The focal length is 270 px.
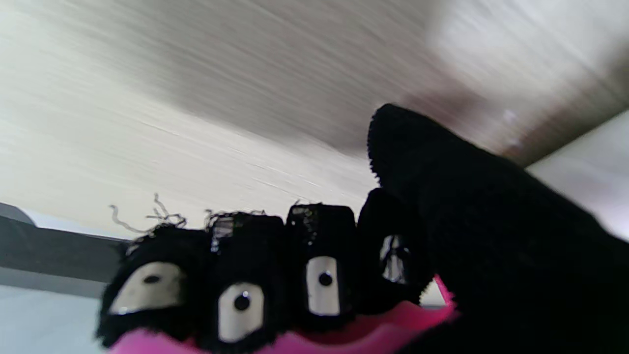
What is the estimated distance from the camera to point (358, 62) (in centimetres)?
8.4

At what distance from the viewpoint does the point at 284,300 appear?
0.07 metres

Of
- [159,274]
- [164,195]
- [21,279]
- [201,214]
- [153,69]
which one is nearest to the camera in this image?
[159,274]

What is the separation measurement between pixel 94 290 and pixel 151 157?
0.34 metres

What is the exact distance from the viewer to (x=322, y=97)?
0.321 feet

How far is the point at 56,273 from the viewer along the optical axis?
1.168 feet

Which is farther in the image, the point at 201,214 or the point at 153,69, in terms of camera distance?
the point at 201,214

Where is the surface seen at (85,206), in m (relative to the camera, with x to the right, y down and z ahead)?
(-0.202, 0.024, 0.243)

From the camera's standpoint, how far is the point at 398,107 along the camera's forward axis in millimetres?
94

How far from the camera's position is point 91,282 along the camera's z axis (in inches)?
14.40

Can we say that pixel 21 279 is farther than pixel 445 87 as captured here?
Yes

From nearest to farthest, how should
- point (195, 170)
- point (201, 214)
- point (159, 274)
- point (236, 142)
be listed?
point (159, 274)
point (236, 142)
point (195, 170)
point (201, 214)

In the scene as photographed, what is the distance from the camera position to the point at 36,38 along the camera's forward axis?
0.09m

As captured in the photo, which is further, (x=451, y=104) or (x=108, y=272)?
(x=108, y=272)

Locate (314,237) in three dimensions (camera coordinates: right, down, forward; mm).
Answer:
(2, 18, 83)

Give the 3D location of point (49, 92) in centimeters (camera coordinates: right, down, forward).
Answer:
(-11.2, -3.9, 11.5)

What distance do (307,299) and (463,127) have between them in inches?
3.30

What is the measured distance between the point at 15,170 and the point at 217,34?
0.733 feet

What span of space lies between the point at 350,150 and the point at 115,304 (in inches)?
3.88

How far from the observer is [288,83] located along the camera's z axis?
0.10m

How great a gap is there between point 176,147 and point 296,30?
0.307ft

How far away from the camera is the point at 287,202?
18.0 cm

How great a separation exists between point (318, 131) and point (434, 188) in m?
0.06
